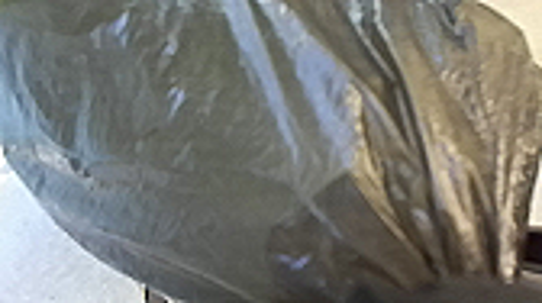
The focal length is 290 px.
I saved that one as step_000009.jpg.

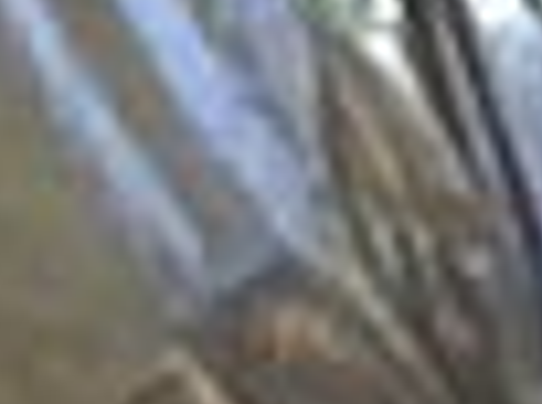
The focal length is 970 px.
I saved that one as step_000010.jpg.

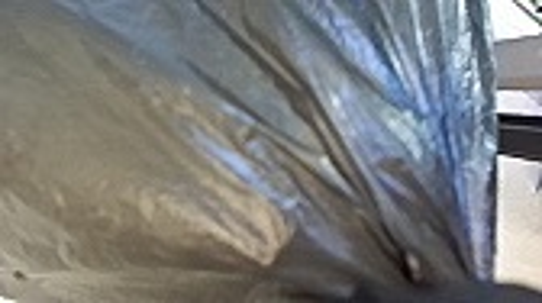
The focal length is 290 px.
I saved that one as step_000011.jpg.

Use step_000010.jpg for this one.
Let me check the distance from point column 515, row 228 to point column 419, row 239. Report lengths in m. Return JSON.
{"value_m": 0.010}

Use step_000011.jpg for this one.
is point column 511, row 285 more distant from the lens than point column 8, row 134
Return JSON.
{"value": false}

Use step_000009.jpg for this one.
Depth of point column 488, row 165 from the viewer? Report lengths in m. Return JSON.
{"value_m": 0.119}

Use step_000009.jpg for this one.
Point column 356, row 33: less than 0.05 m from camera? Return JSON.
{"value": false}

